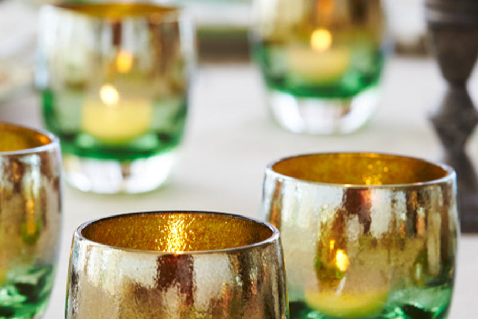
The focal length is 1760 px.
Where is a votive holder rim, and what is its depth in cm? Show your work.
Pixel: (178, 252)
Edges: (75, 232), (279, 234)
Apparent size = √((279 - 75)² + (234 - 232)²) = 204 px
Actual size ≈ 7.5 cm
Depth = focal length × actual size / apparent size = 1760 × 7.5 / 204 = 64.7 cm
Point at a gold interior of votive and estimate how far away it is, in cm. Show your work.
Pixel: (178, 232)
Edges: (82, 232), (274, 232)
Apparent size = 274 - 82 = 192 px
Actual size ≈ 7.4 cm
Depth = focal length × actual size / apparent size = 1760 × 7.4 / 192 = 67.8 cm
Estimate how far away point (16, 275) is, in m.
0.771
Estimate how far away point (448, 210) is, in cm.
73.5
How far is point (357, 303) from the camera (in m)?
0.731
